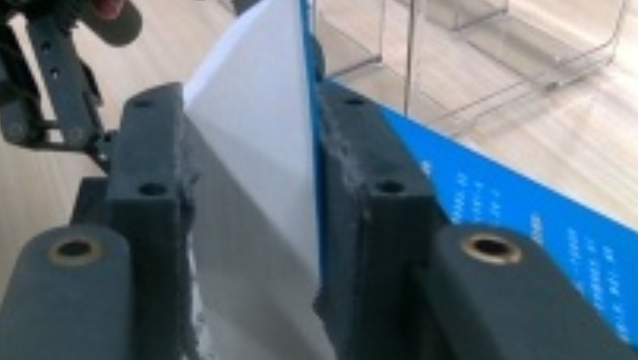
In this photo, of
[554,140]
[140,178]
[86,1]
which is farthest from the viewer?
[554,140]

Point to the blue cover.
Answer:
[589,276]

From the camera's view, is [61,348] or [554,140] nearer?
[61,348]

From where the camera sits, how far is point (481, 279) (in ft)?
0.231

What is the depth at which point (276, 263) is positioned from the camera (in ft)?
0.332

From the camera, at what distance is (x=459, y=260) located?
73mm

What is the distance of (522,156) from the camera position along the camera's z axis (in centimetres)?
36.6

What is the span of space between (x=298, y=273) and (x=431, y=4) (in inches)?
15.90

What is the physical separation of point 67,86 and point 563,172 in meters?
0.243

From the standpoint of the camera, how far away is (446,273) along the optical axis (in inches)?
2.83

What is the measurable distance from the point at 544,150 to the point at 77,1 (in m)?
0.245

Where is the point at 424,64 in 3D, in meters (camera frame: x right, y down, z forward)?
(0.061, -0.069, 0.423)

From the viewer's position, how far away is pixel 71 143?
217 mm

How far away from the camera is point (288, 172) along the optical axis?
0.316 ft

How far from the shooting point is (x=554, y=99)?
1.304 ft

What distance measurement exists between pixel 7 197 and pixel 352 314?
309 mm

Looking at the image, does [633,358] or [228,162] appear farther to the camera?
[228,162]

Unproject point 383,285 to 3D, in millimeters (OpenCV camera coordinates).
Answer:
(7, 12, 84)
